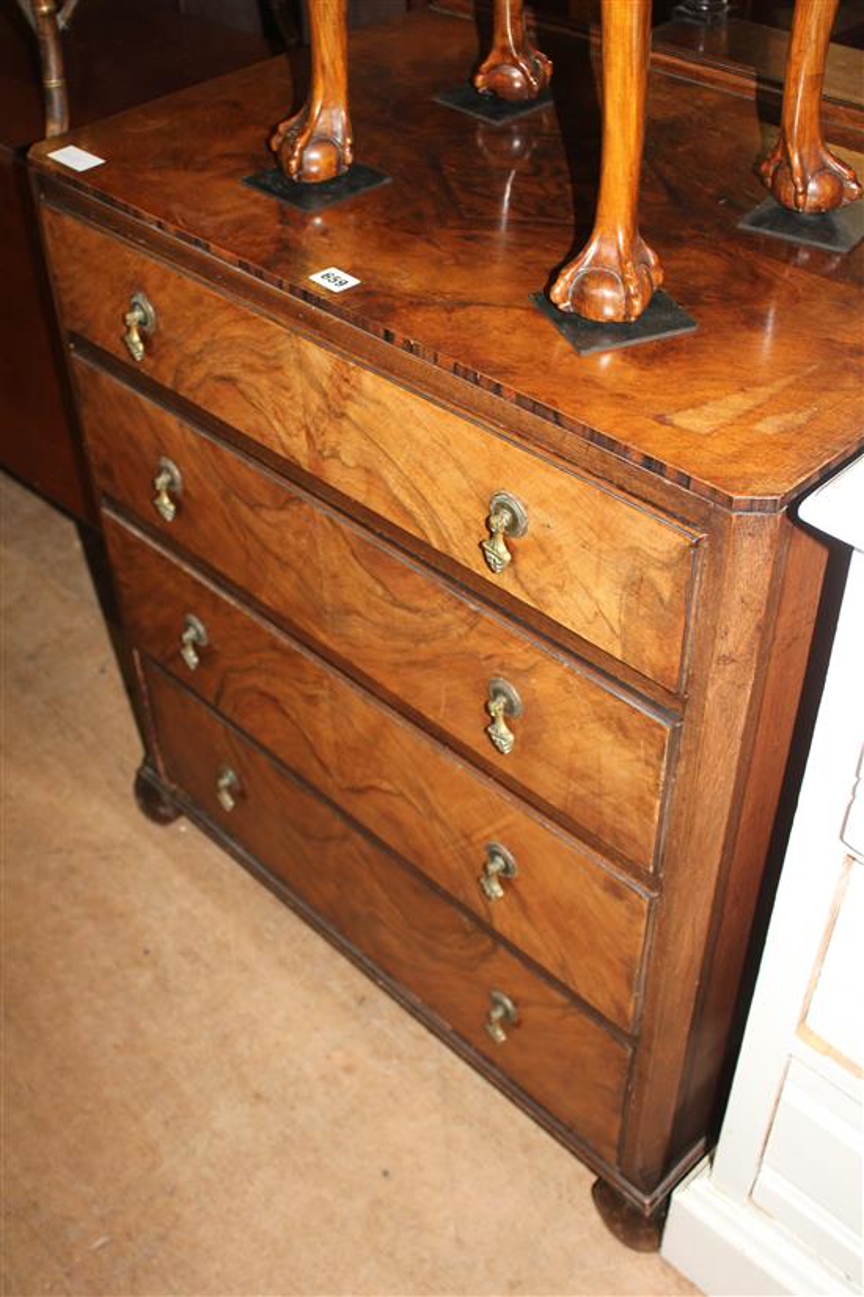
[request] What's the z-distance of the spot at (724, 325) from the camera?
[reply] 1.63 meters, roughly.
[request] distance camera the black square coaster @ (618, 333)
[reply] Looks like 1.62 meters.
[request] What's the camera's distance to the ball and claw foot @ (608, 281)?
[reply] It's 1.60 meters away.
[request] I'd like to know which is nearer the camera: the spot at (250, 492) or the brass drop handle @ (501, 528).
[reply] The brass drop handle @ (501, 528).
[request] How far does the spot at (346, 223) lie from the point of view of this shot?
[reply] It's roughly 1.79 meters from the lens.
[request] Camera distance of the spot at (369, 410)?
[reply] The camera is 1.72 meters from the spot at (369, 410).
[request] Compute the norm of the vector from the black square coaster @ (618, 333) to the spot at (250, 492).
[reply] I get 0.46 meters.
